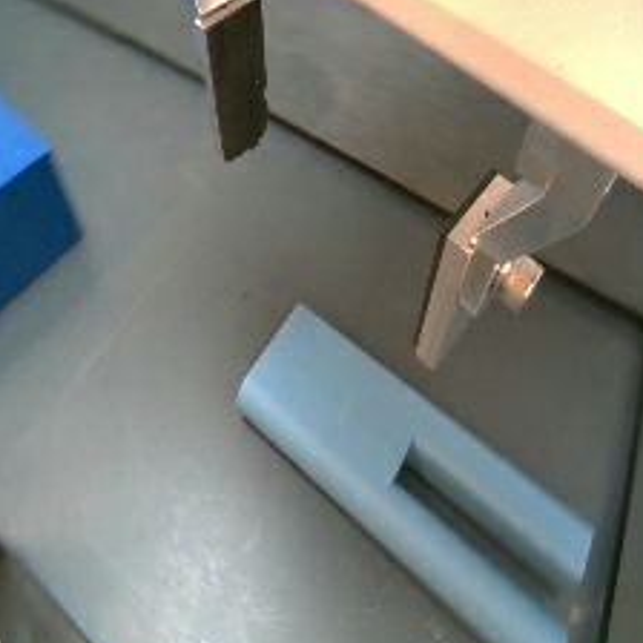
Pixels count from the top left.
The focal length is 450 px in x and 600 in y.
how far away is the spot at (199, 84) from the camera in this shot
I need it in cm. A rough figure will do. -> Somewhere near 35 cm.
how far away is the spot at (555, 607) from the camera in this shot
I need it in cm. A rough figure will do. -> Somewhere near 19 cm.
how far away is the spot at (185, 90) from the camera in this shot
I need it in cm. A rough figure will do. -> Somewhere near 35 cm.
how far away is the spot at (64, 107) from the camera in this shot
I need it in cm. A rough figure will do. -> Somewhere near 33 cm.
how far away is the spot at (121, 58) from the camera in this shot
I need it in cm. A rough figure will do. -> Somewhere near 36 cm.
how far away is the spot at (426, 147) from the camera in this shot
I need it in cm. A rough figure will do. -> Somewhere near 29 cm.
